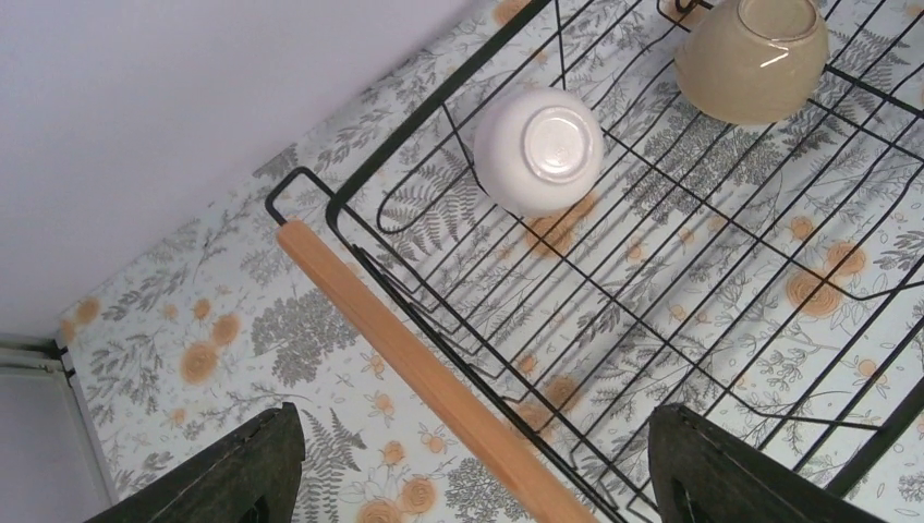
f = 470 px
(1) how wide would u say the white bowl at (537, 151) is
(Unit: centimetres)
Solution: 10.4
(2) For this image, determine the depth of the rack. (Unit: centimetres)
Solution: 39.6
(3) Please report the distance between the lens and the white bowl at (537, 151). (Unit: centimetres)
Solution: 36.7
